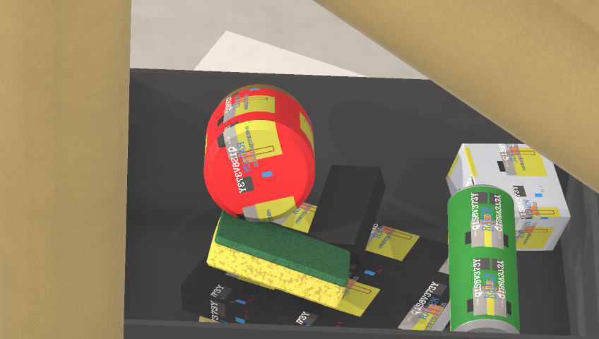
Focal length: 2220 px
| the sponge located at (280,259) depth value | 173 cm |
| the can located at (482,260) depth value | 171 cm |
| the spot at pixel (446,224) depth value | 198 cm |
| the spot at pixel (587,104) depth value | 107 cm |
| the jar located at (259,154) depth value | 175 cm |
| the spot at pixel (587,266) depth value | 181 cm |
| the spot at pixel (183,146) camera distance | 192 cm |
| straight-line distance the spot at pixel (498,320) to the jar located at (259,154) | 23 cm |
